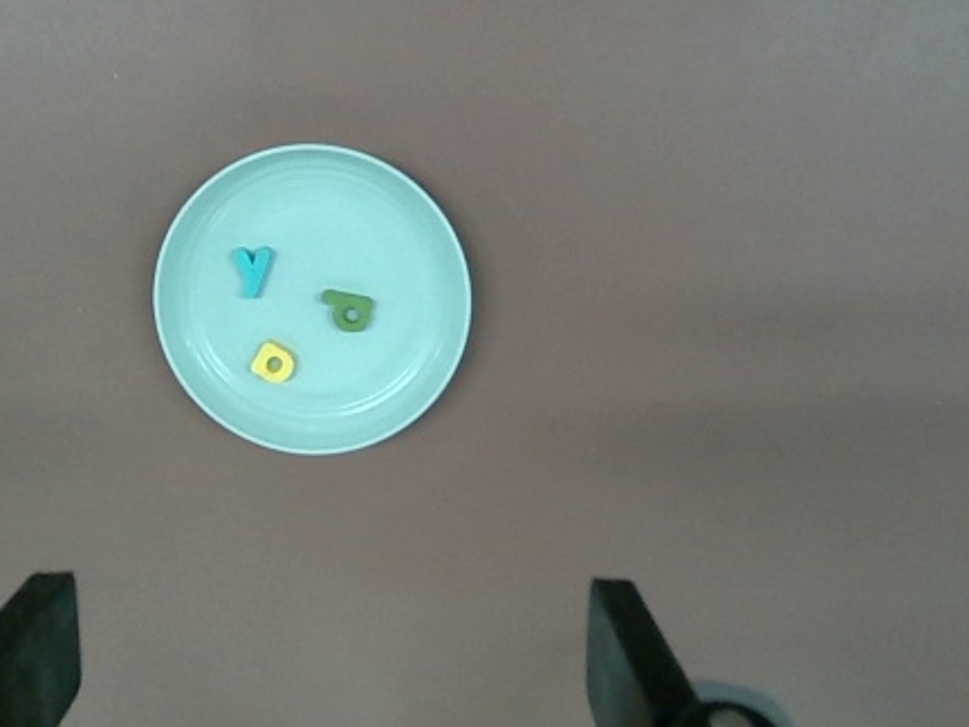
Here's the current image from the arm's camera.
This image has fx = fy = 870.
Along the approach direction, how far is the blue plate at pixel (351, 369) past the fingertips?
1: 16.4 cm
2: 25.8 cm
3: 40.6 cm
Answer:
3
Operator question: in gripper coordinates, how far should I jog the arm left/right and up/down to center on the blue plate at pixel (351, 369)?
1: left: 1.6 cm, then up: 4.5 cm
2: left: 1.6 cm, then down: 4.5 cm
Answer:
2
